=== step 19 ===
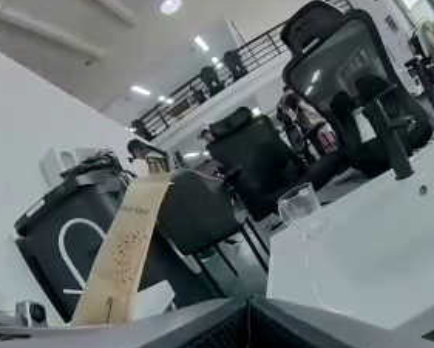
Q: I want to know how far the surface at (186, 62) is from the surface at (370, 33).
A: The distance is about 18.1ft.
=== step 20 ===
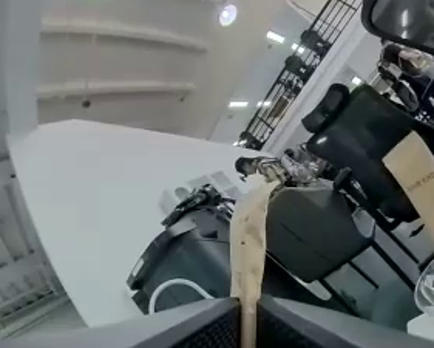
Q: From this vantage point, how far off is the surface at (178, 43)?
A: Roughly 18.0ft from the viewpoint.
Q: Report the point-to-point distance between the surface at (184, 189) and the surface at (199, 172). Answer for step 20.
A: Just about 2.1ft.
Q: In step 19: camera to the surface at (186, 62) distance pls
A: Maybe 18.3ft.
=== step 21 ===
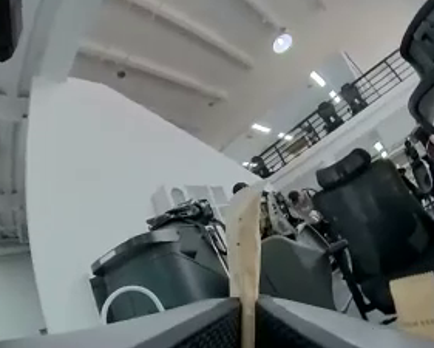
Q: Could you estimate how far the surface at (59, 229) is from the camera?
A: Roughly 4.0ft from the viewpoint.
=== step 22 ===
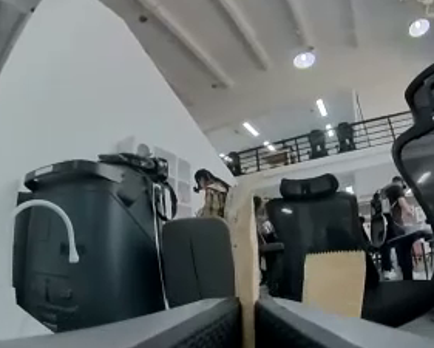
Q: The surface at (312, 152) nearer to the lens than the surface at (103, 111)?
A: Nope.
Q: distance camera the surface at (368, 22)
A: About 13.6ft.
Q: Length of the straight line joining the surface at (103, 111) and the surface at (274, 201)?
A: It's about 6.3ft.
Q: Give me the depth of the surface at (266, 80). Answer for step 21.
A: 19.2ft or so.
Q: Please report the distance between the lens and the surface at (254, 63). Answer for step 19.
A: The depth is 18.1ft.
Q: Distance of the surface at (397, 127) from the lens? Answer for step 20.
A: That's 3.0ft.
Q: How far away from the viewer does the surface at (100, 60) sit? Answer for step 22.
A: I'd estimate 7.5ft.
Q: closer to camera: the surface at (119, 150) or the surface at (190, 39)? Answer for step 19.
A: That would be the surface at (119, 150).
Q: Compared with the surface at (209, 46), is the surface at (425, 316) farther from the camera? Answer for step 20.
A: Nope.
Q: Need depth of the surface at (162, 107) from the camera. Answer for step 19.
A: 18.9ft from the camera.
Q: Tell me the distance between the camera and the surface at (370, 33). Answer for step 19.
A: 2.4ft or so.
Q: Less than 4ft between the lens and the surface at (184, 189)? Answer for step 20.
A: Nope.
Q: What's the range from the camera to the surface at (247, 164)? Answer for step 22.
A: Maybe 18.6ft.
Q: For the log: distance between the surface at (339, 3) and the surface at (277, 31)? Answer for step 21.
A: The distance is about 5.6ft.
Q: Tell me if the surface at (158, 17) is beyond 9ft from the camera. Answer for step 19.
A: Yep.
